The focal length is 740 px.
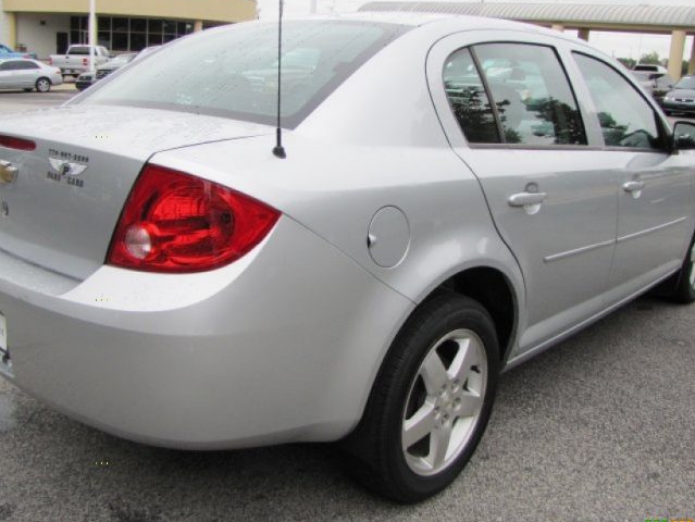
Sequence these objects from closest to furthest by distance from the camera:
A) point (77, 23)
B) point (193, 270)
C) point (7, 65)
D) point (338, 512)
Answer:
point (193, 270) < point (338, 512) < point (7, 65) < point (77, 23)

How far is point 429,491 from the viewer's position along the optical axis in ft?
8.31

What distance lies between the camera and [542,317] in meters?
3.09

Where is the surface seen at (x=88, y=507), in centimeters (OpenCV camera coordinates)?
(-85, 81, 241)

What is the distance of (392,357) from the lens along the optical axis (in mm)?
2291

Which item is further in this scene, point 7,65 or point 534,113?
point 7,65

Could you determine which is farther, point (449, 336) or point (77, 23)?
point (77, 23)

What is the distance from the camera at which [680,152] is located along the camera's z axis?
4.31m

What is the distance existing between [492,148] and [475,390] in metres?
0.89

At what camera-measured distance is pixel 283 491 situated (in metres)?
2.57

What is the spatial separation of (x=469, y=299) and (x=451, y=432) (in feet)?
1.59

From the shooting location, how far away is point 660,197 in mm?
3908

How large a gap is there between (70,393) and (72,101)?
1.48 metres

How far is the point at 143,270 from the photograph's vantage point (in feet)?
6.45

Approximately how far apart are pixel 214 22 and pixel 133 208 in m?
56.0

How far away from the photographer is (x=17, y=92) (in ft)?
97.3

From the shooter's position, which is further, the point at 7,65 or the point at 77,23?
the point at 77,23

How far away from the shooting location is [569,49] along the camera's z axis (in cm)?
346

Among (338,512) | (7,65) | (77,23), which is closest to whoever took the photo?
(338,512)

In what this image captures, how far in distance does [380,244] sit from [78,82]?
30045 mm

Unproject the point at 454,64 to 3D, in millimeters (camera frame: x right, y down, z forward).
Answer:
(388, -716, 2695)

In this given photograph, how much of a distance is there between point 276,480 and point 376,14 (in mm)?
1863

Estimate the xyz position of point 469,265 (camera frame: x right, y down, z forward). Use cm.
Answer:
(41, 2, 249)
